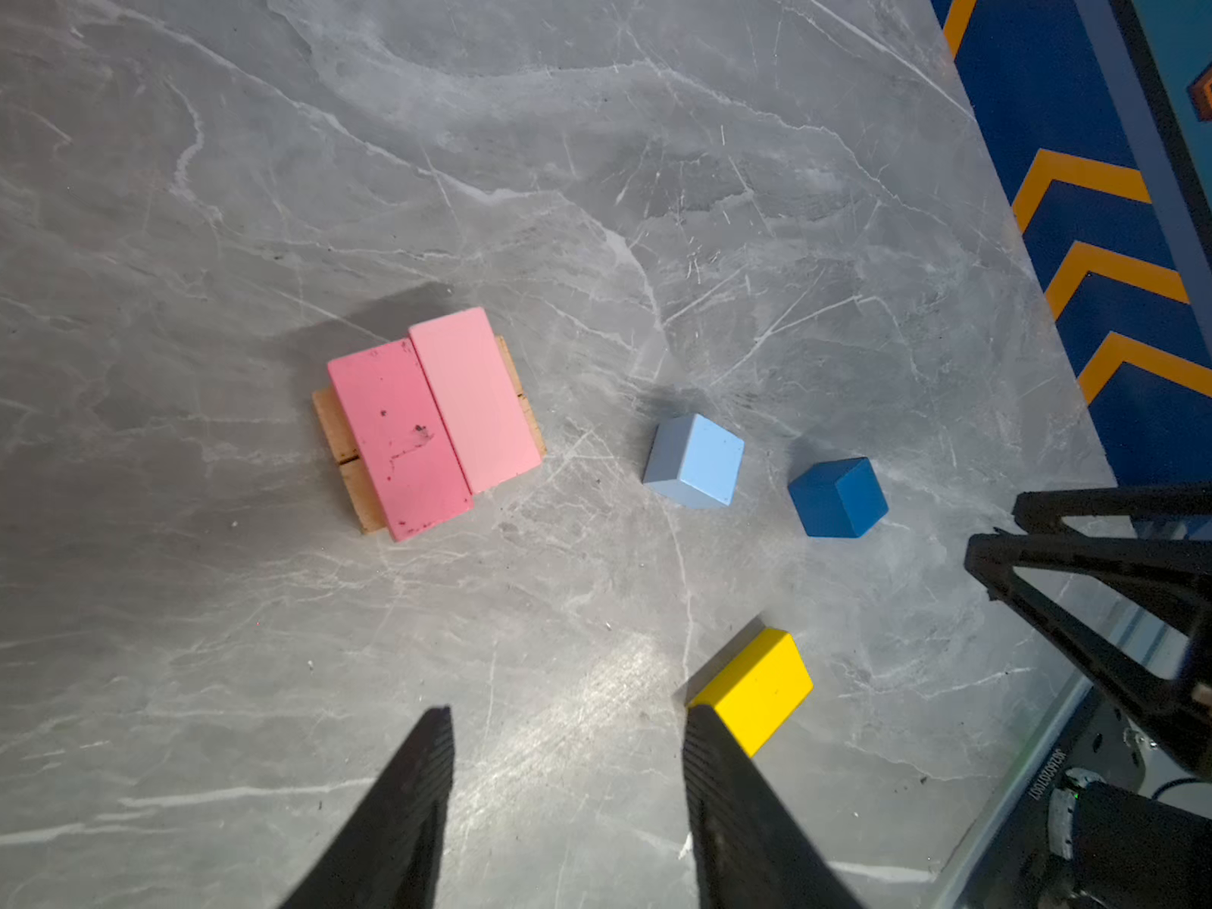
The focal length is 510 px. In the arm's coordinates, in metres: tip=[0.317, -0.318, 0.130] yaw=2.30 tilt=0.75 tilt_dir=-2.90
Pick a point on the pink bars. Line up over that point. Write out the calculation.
Pink bars: pixel (432, 421)
Going straight down, the gripper lands at: (445, 639)
Offset right in the picture ≈ -0.014 m
Offset up in the picture ≈ 0.073 m
Picture right, in the arm's axes = (cos(yaw), sin(yaw)) = (cos(2.30), sin(2.30)) = (-0.666, 0.746)
Picture up, in the arm's axes = (-sin(yaw), cos(yaw)) = (-0.746, -0.666)
Move = offset right × picture right + offset up × picture up = -0.014 × (-0.666, 0.746) + 0.073 × (-0.746, -0.666) = (-0.045, -0.059) m
Goal = tip + move = (0.317, -0.318) + (-0.045, -0.059) = (0.272, -0.377) m
Distance to move = √((-0.045)² + (-0.059)²) = 0.074 m
Lined up already (within 0.02 m)? 0.074 ≥ 0.02, so no
